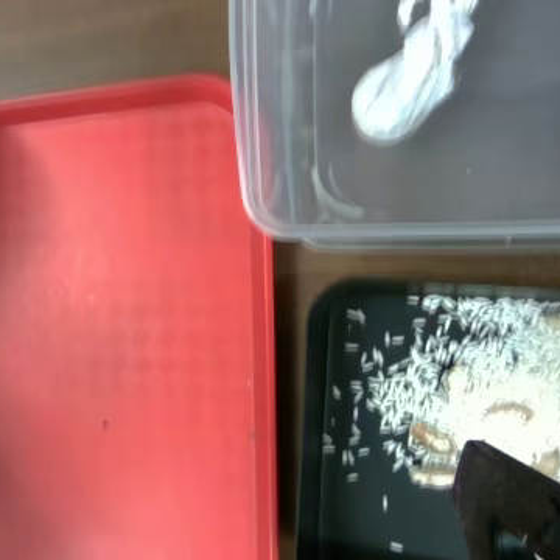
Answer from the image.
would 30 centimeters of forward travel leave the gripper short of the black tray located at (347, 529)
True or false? False
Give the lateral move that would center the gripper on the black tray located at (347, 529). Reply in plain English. To line the gripper up with the black tray located at (347, 529), it needs to move 7.8 centimeters to the right.
